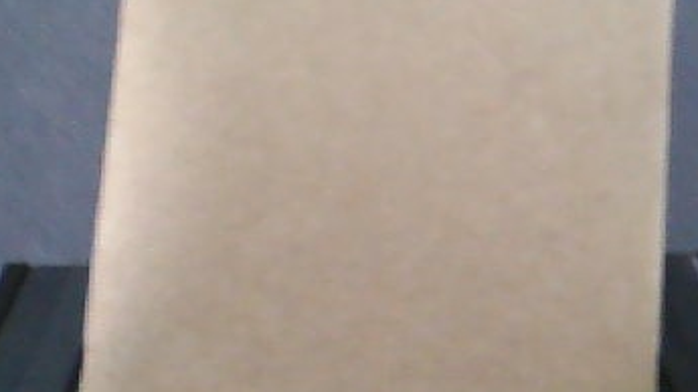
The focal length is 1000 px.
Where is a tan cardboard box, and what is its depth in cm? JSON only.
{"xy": [391, 89], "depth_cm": 9.0}
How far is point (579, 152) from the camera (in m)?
0.09
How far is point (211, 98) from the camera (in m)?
0.09
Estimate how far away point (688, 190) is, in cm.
30.9
